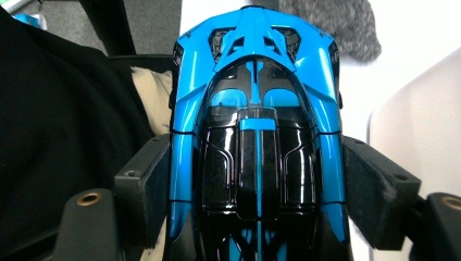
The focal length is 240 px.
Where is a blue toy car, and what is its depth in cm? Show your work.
Location: (257, 182)
Edges: (172, 135), (341, 131)
Span in the image = √((341 − 172)² + (135 − 131)²) = 169 px
Physical span ≈ 5.6 cm
Distance = focal length × physical span ÷ span in the image = 240 × 5.6 ÷ 169 = 8.0 cm
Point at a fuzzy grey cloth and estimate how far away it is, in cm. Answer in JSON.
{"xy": [343, 17], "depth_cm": 24.4}
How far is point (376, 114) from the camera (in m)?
0.239
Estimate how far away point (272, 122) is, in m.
0.077
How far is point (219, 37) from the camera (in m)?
0.086
